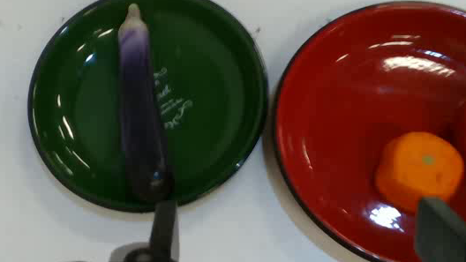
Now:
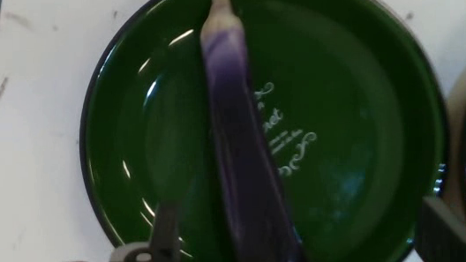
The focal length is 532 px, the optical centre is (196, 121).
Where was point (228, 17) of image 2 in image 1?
[137, 21]
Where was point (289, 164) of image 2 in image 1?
[172, 120]
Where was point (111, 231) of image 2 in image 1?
[44, 157]
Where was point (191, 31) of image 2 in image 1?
[112, 29]
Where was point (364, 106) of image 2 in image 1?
[223, 84]
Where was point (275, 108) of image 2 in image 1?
[167, 84]
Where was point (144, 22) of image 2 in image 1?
[80, 22]
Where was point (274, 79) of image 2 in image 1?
[166, 65]
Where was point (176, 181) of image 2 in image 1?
[94, 130]
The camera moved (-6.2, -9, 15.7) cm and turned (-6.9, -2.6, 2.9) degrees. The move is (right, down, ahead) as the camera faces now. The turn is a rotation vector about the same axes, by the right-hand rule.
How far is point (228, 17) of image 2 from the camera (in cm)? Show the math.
Match in image 1: (137, 21)
Lens distortion: small
Without the rotation = (137, 21) rotated by (6.9, 2.6, -2.9) degrees = (153, -44)
Disparity in x = 153 - 228 = -75 px
Pixels from centre = 153 - 196 = -43 px
Depth = (focal length · move right - pixels from centre · move ahead) / disparity = (532 · (-6.2) - (-43) · 15.7) / (-75) = (-3298.4 - (-675.1)) / (-75) = -2623.3 / (-75) = 35.0 cm
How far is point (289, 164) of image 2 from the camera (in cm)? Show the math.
Match in image 1: (172, 120)
Lens distortion: small
Without the rotation = (172, 120) rotated by (6.9, 2.6, -2.9) degrees = (194, 56)
Disparity in y = 56 - 164 = -108 px
Pixels from centre = 56 - 121 = -65 px
Depth = (focal length · move down - pixels from centre · move ahead) / disparity = (532 · (-9) - (-65) · 15.7) / (-108) = (-4788 - (-1020.5)) / (-108) = -3767.5 / (-108) = 34.9 cm
